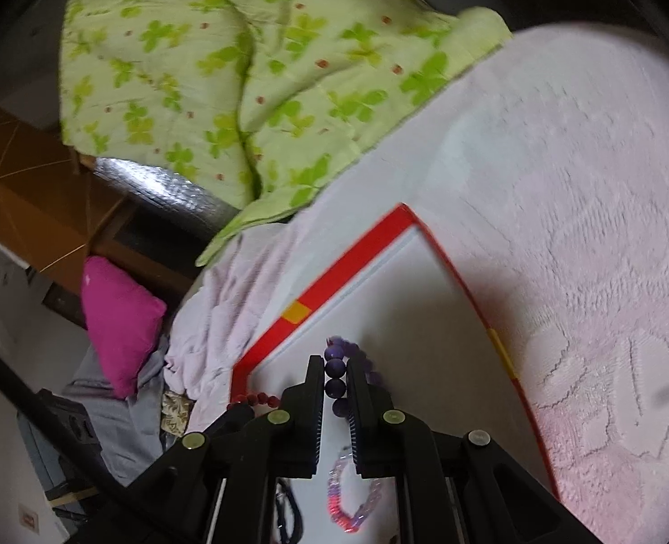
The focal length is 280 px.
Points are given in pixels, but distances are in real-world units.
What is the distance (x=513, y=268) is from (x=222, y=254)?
433 mm

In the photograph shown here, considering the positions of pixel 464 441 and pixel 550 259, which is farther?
pixel 550 259

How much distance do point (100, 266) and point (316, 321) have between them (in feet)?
2.591

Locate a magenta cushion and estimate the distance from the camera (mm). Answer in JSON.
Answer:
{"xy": [120, 321], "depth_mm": 598}

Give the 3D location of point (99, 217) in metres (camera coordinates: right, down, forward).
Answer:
(-0.781, -0.202, 0.662)

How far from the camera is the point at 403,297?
0.607ft

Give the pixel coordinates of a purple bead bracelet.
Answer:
(334, 373)

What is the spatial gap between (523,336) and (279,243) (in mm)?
368

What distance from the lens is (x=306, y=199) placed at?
45.1 cm

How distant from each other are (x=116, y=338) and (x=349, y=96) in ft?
2.782

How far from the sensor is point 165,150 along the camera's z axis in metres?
0.614

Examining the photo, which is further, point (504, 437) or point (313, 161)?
point (313, 161)

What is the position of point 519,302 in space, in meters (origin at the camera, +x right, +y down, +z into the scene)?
(0.100, 0.015, 0.125)

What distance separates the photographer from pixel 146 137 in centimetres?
57.8

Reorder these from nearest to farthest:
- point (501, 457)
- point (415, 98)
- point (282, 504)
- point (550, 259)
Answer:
1. point (501, 457)
2. point (550, 259)
3. point (282, 504)
4. point (415, 98)

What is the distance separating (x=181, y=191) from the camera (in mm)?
781

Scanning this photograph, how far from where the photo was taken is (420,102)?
1.028 feet

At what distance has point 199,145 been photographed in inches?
23.16

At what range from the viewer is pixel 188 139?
0.585m
